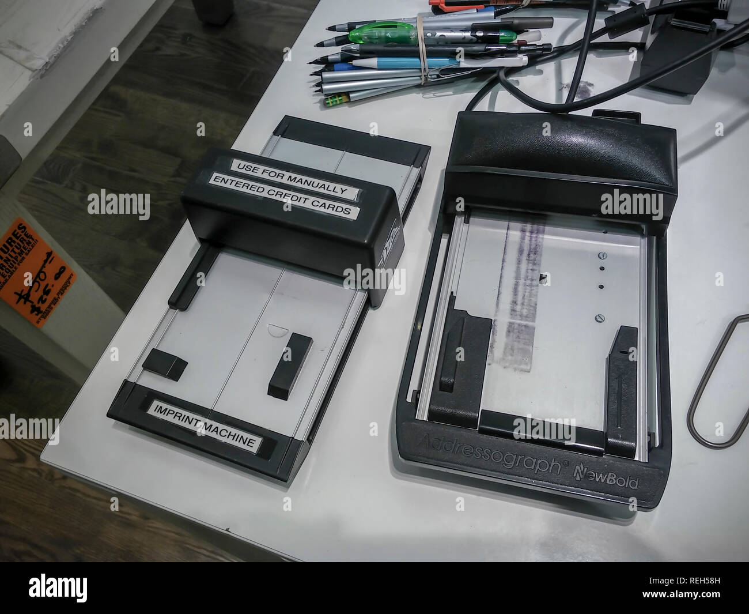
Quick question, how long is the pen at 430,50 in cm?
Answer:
Around 13.6 cm.
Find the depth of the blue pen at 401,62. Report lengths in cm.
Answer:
Around 58.6 cm.
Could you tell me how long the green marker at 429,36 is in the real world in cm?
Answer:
Around 14.6 cm.
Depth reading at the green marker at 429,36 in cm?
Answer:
Around 57.9 cm.
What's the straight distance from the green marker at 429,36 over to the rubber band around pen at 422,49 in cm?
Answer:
Around 1.1 cm.
